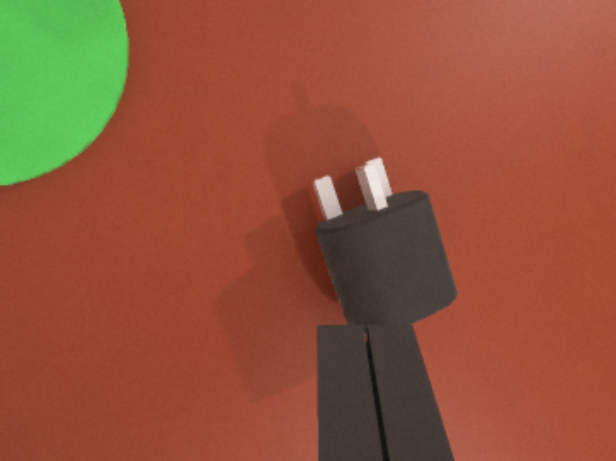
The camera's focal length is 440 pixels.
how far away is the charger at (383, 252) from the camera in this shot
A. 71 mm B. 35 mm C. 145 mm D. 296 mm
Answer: C
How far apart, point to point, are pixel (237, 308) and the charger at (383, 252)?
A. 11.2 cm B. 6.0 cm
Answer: B
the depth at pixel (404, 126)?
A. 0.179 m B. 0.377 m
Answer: A
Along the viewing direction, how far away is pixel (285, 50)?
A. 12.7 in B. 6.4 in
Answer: B
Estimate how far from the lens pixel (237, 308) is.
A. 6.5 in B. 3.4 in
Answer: A
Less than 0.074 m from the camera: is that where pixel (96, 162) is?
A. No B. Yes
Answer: A
